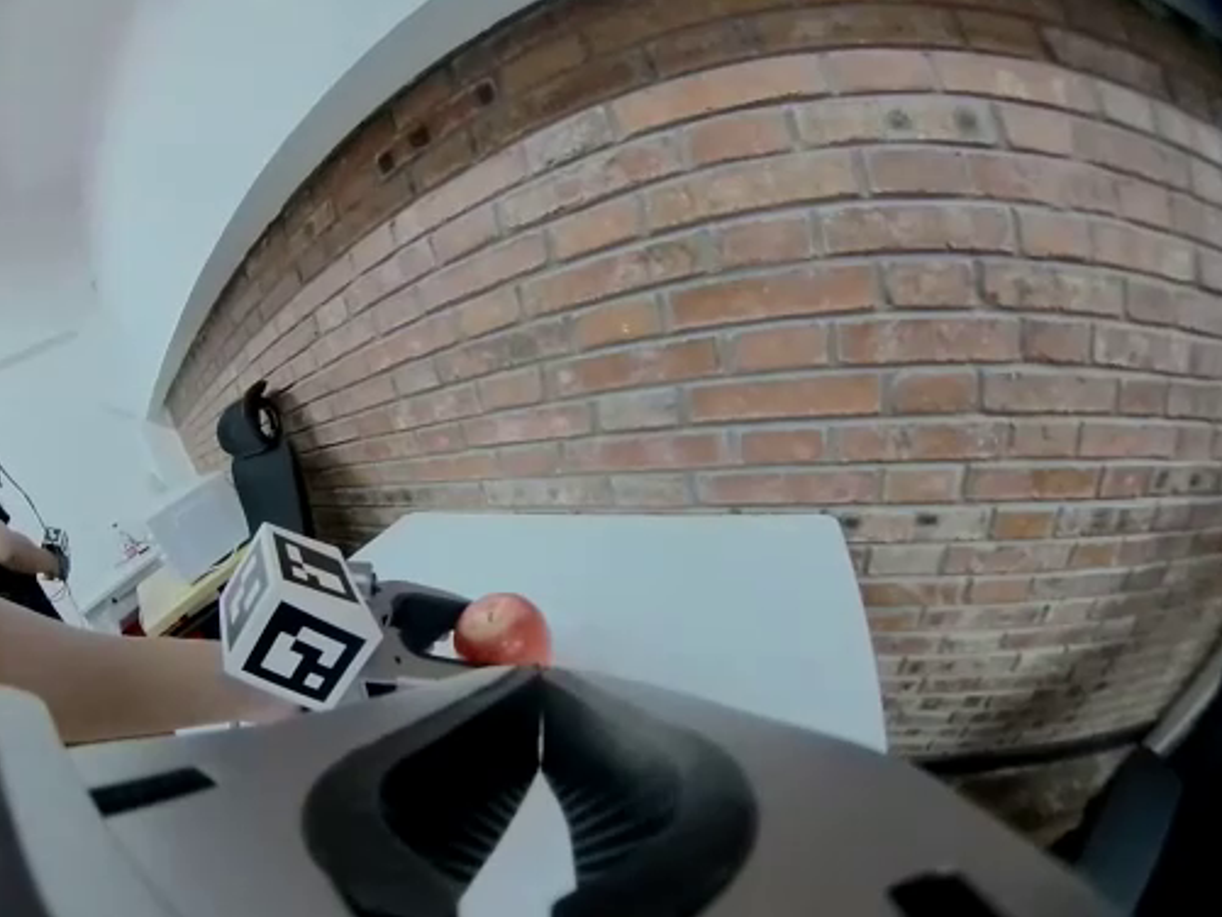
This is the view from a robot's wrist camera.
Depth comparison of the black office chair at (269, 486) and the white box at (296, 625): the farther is the black office chair.
